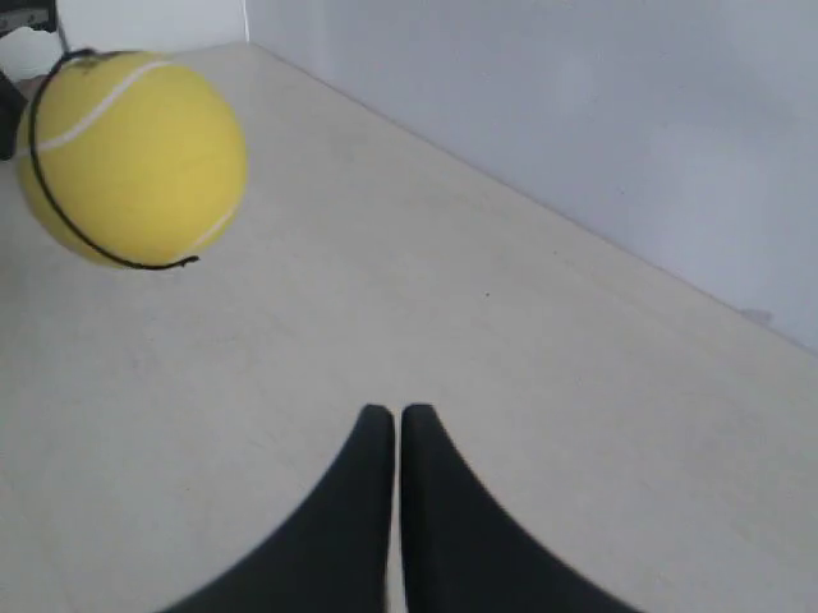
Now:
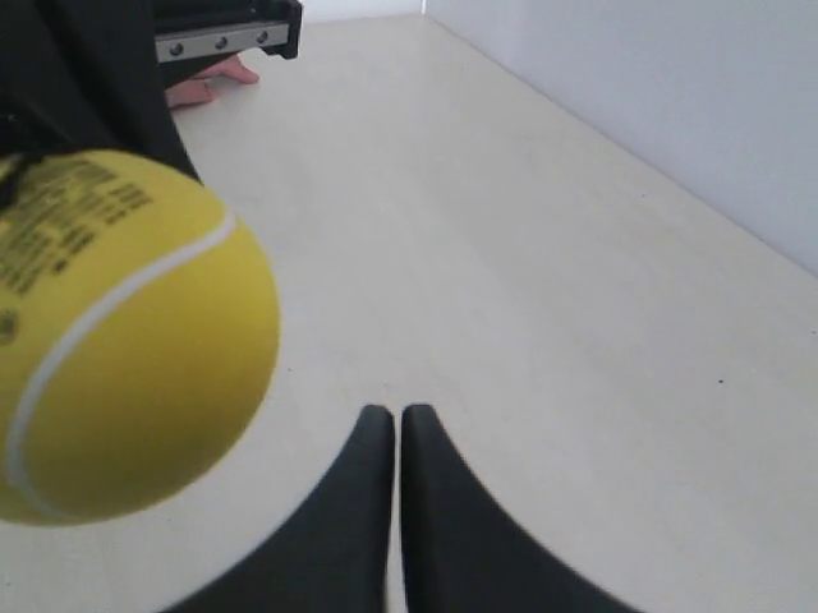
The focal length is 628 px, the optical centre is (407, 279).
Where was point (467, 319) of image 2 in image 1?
[300, 282]
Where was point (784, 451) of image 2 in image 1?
[532, 333]
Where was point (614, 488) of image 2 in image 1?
[412, 375]
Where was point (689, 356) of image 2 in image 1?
[470, 283]
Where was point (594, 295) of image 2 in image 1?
[401, 251]
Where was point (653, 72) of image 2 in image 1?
[433, 76]
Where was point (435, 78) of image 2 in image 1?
[264, 99]
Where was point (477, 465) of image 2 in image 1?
[311, 377]
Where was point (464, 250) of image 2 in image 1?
[296, 232]
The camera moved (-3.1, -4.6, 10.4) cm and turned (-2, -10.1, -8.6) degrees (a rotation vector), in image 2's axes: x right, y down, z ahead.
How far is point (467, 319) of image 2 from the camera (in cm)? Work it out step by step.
Match in image 1: (300, 282)
Lens distortion: small
With the camera's turn undone = (300, 282) rotated by (2, 10.1, 8.6) degrees = (414, 253)
Parallax in y = 253 - 319 = -66 px
Pixels from centre = 253 - 279 = -26 px
Depth = (focal length * move down - pixels from centre * move ahead) / parallax = (628 * (-4.6) - (-26) * 10.4) / (-66) = (-2888.8 - (-270.4)) / (-66) = -2618.4 / (-66) = 39.7 cm
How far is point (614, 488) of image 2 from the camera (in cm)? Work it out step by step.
Match in image 1: (412, 375)
Lens distortion: small
With the camera's turn undone = (412, 375) rotated by (2, 10.1, 8.6) degrees = (510, 362)
Parallax in y = 362 - 488 = -126 px
Pixels from centre = 362 - 279 = 83 px
Depth = (focal length * move down - pixels from centre * move ahead) / parallax = (628 * (-4.6) - 83 * 10.4) / (-126) = (-2888.8 - 863.2) / (-126) = -3752 / (-126) = 29.8 cm
